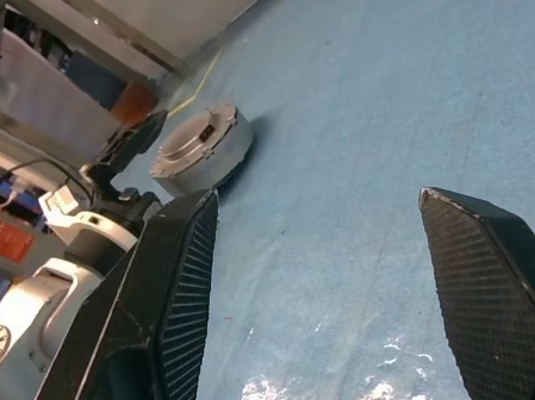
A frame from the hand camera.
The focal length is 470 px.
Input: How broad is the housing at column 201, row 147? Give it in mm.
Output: 100mm
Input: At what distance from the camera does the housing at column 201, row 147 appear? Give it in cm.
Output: 42.4cm
